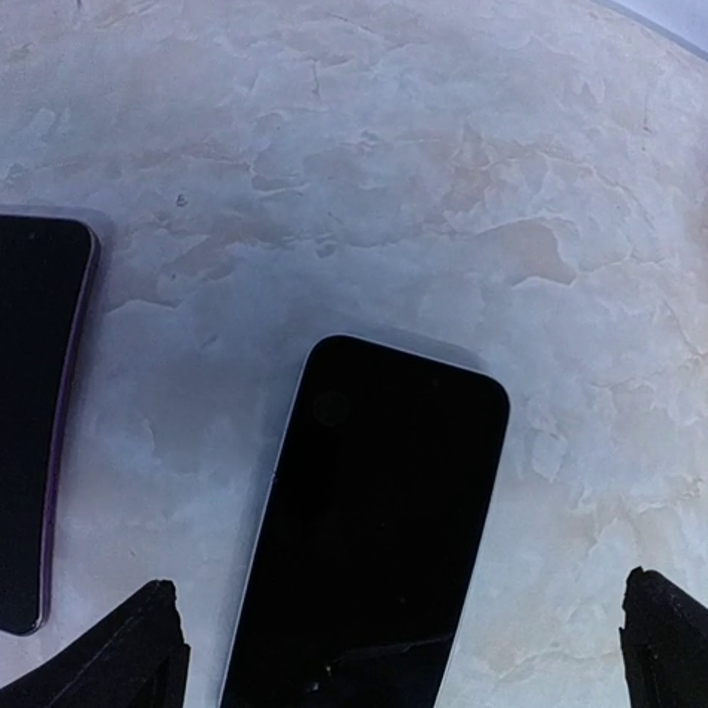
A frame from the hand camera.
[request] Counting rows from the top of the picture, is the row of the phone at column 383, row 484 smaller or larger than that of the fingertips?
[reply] Smaller
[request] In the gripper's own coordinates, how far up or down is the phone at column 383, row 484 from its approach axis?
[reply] Down 2.1 cm
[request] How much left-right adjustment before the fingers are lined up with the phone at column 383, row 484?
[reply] Left 0.5 cm
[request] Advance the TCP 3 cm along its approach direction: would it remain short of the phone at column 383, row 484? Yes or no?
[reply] Yes
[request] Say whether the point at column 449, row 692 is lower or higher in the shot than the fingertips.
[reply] Lower
